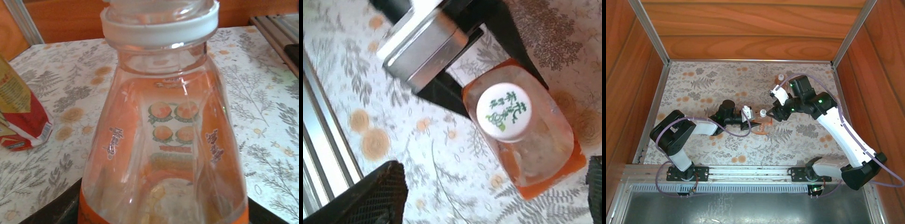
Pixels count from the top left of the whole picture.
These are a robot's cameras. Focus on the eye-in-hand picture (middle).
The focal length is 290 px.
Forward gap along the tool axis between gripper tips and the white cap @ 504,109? Around 5.0 cm to go.
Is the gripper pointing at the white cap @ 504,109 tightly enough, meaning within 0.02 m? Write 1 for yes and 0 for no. 1
